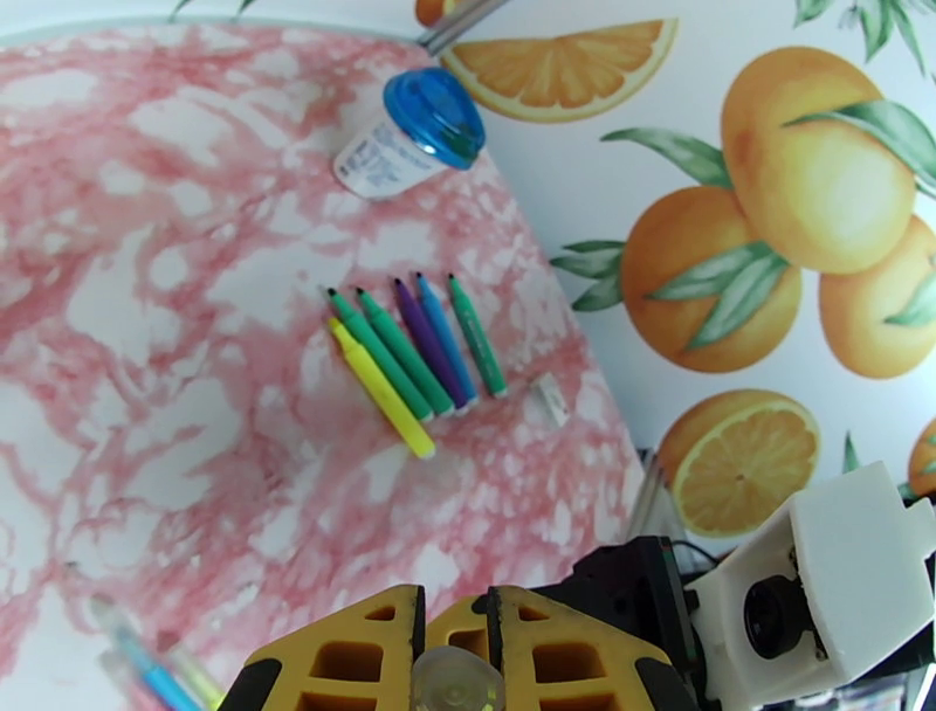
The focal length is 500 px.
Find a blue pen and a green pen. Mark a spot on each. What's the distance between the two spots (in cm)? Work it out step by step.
Blue pen: pixel (431, 302), depth ≈ 41.8 cm
Green pen: pixel (356, 324), depth ≈ 34.8 cm
Difference in the image plane ≈ 5.5 cm
Depth difference = 41.8 − 34.8 = 7.0 cm
Total distance = √(difference in the image plane² + depth difference²) = √(5.5² + 7.0²) = 8.9 cm
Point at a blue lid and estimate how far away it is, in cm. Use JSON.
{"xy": [427, 102], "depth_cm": 33.3}
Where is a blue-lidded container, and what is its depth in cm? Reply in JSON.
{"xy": [427, 131], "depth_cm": 33.2}
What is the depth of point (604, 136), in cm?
59.8
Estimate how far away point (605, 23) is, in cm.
52.1
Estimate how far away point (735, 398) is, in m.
0.65
